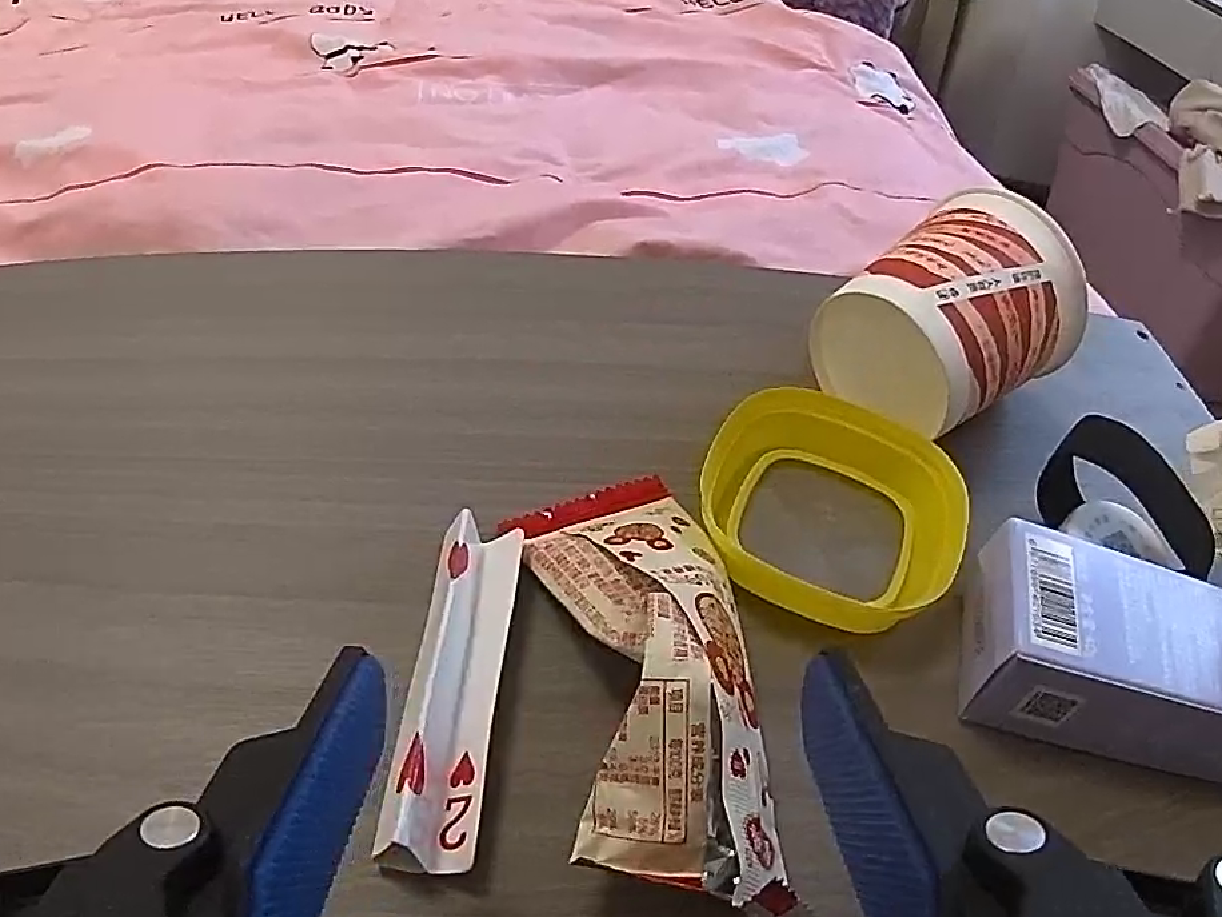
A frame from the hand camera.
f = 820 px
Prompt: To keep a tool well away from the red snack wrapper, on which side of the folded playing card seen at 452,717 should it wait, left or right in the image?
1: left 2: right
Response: 1

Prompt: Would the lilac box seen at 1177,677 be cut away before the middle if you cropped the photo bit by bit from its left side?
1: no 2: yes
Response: 1

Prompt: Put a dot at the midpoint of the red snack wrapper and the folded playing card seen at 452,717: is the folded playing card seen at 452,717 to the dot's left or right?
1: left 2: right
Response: 1

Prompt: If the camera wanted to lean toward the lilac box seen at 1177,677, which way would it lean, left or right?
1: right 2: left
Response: 1

